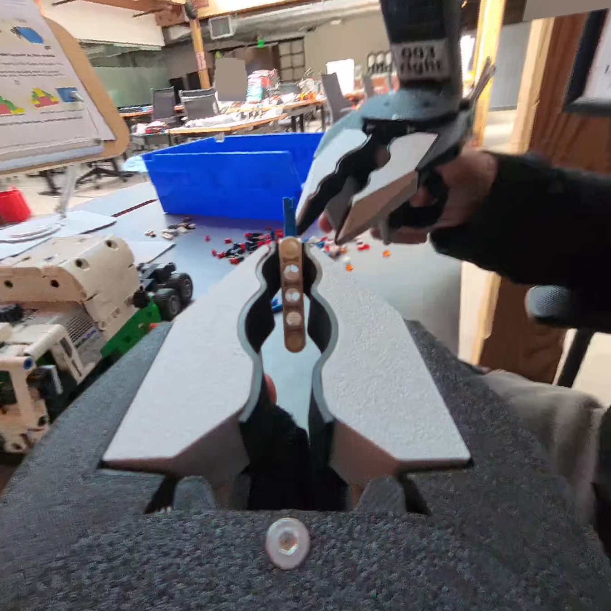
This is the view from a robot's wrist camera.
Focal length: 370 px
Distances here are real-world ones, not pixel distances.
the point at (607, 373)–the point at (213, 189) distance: 54.0 inches
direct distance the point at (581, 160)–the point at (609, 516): 26.9 inches
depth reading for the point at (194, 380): 3.1 inches
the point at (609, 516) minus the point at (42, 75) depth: -9.6 inches
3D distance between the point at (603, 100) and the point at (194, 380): 28.1 inches
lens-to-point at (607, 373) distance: 48.8 inches
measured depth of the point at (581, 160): 27.8 inches
